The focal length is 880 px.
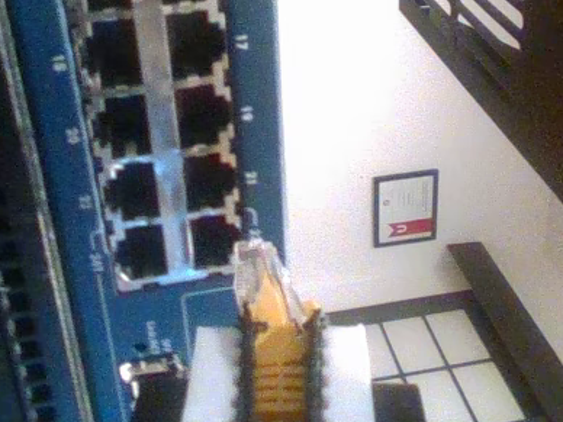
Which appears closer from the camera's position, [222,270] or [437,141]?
[222,270]

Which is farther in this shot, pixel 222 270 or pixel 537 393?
pixel 537 393

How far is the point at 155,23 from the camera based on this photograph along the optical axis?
0.498ft

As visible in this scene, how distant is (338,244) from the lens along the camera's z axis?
10.370 ft

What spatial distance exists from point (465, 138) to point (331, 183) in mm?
490

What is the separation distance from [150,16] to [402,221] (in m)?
3.043

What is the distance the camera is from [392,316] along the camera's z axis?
3.260m

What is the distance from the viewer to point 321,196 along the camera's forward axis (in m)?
3.063

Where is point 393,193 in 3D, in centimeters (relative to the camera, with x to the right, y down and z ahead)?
(39.6, -6.1, 310.5)

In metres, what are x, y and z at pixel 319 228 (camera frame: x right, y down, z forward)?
(0.136, 0.061, 3.121)

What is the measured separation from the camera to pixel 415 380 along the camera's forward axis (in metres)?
3.019

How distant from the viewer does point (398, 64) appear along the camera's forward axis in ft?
9.442

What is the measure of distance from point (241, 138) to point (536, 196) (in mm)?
3173

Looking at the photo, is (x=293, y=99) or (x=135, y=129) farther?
(x=293, y=99)

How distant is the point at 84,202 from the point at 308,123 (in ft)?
9.096

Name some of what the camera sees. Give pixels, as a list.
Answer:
- cable (276, 364)

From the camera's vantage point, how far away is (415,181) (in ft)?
10.161

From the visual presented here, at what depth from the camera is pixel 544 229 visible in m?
3.296
